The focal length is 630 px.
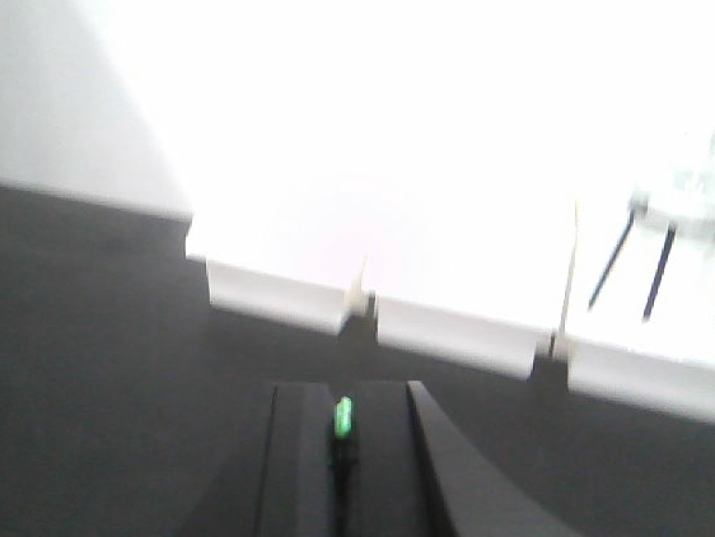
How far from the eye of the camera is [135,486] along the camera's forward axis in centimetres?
36.4

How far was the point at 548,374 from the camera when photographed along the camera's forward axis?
0.52 meters

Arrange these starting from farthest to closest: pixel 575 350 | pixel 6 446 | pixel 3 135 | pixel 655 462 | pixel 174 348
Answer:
pixel 3 135 → pixel 174 348 → pixel 575 350 → pixel 655 462 → pixel 6 446

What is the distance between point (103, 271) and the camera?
653 millimetres

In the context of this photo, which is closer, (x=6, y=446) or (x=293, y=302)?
(x=6, y=446)

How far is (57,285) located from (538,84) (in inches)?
20.21

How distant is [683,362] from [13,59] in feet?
2.77

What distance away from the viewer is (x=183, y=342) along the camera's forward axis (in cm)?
52.7

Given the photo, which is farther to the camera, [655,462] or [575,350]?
[575,350]

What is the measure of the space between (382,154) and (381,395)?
61.3 centimetres

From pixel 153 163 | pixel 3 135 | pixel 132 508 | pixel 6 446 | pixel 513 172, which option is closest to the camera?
pixel 132 508

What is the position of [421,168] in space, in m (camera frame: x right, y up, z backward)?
(0.071, 0.111, -0.697)

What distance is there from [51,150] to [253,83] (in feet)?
1.05

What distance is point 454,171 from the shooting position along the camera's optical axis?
27.04 inches

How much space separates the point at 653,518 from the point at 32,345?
46.0cm

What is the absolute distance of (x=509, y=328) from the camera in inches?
19.07

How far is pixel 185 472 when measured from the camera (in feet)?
1.25

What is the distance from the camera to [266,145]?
29.41 inches

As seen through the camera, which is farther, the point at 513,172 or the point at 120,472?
the point at 513,172

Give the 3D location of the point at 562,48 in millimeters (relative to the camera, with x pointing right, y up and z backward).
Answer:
(198, 213, -617)

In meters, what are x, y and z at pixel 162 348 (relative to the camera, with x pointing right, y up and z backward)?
(-0.161, -0.066, -0.516)

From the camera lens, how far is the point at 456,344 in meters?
0.52

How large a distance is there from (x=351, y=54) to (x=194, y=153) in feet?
0.78
